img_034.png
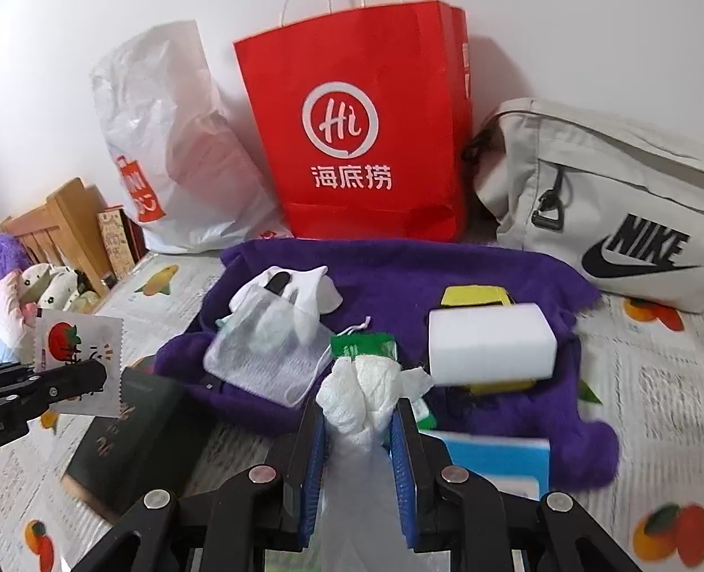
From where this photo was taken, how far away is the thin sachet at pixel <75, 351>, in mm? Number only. 155
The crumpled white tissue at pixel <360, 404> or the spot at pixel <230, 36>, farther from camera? spot at pixel <230, 36>
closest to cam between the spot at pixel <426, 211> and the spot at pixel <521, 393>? spot at pixel <521, 393>
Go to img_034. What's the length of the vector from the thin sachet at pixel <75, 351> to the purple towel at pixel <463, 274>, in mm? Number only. 330
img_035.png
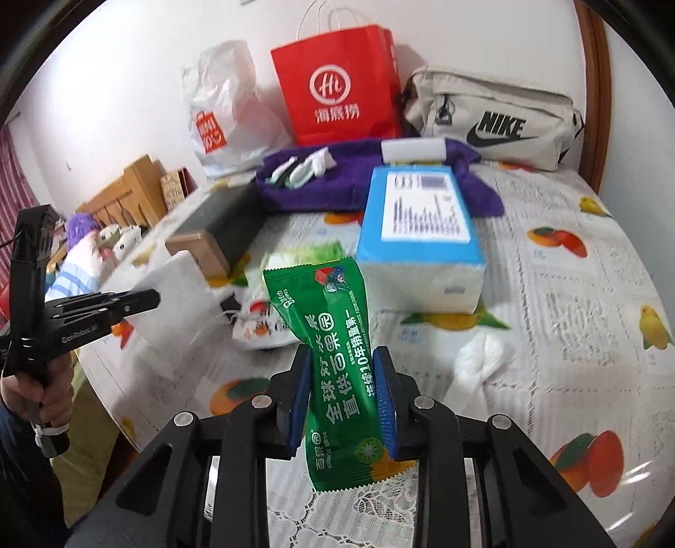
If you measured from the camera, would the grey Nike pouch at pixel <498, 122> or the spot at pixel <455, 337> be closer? spot at pixel <455, 337>
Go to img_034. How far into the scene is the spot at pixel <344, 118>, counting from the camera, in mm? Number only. 322
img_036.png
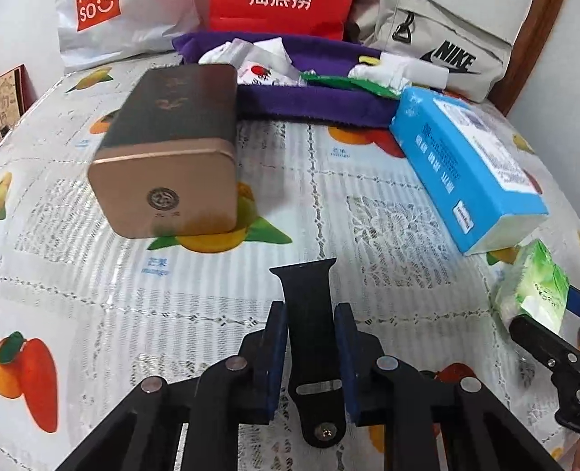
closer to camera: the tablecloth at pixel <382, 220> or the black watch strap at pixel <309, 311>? black watch strap
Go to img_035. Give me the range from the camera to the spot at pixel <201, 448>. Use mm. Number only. 61
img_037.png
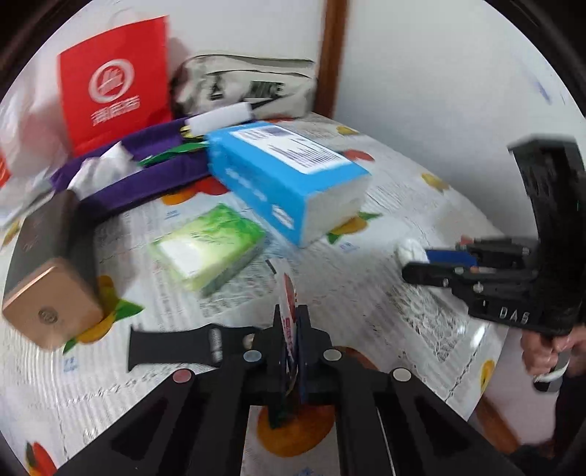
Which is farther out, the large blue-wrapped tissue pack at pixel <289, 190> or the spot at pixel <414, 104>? spot at pixel <414, 104>
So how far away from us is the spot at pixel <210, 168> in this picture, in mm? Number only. 239
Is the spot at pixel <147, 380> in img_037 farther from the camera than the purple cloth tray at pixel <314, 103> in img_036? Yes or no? no
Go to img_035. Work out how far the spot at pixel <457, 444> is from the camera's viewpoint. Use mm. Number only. 57
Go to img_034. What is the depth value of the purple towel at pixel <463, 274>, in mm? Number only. 331
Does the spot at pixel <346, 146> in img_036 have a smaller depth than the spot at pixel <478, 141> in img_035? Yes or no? yes
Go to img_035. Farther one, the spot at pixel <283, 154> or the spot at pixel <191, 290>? spot at pixel <283, 154>
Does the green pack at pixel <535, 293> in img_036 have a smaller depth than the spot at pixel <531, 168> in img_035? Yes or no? yes
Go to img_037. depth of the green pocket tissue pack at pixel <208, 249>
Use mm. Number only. 143
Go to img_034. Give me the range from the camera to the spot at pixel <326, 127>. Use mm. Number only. 337
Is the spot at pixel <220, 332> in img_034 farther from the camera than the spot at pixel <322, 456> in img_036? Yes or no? yes
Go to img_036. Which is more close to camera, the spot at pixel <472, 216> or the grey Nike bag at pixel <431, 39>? spot at pixel <472, 216>
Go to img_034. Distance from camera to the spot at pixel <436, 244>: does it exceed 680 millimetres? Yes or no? no
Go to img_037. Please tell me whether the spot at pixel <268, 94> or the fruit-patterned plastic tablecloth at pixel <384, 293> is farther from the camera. spot at pixel <268, 94>
